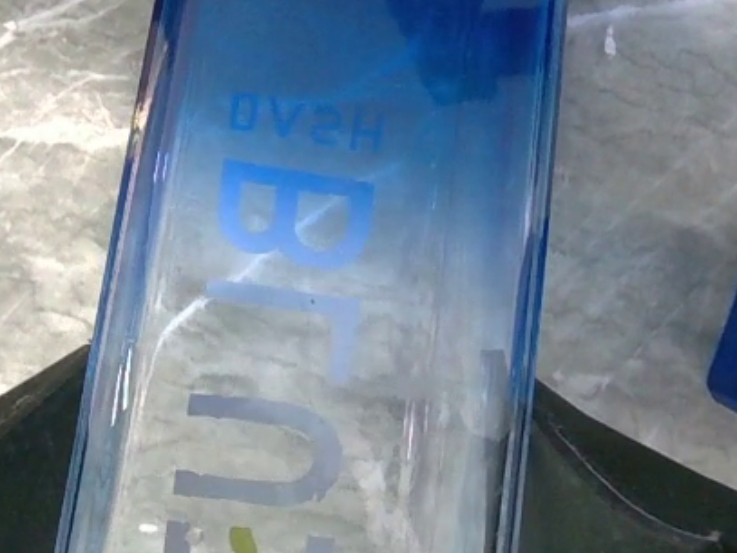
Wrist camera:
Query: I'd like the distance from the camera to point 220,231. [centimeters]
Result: ~10.3 cm.
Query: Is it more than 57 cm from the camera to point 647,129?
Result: No.
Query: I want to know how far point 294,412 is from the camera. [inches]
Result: ~4.0 in.
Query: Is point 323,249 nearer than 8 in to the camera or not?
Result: Yes.
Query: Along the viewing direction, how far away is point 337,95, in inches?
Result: ~4.2 in.
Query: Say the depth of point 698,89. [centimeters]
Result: ~24.0 cm.
